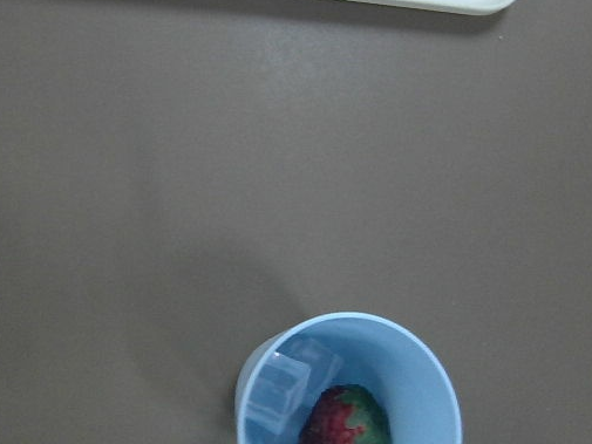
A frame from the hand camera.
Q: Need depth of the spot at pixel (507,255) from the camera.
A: About 29.8 cm.
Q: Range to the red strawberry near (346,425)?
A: I'd estimate 22.5 cm.
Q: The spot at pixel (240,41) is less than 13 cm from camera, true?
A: no
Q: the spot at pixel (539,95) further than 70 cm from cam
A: no
